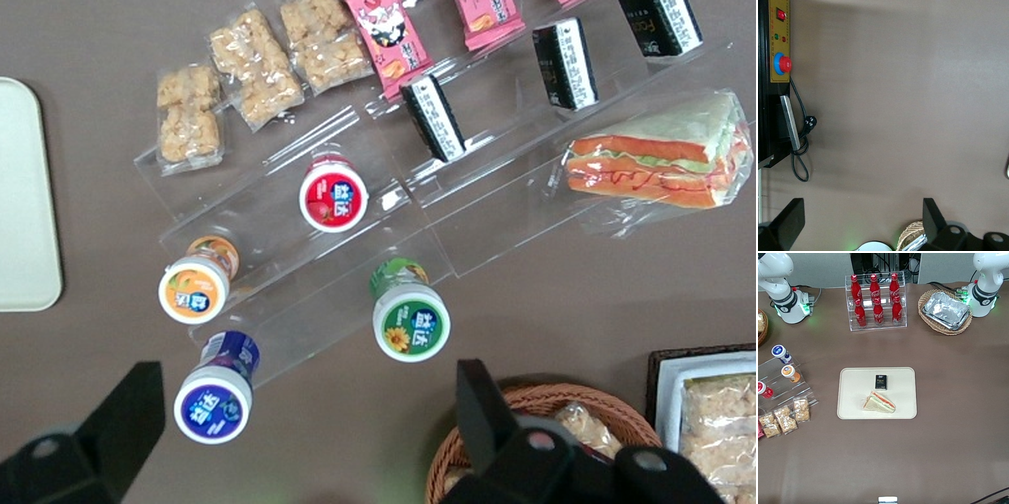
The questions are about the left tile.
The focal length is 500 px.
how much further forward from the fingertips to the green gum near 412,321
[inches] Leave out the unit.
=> 7.7
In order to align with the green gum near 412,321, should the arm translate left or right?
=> right
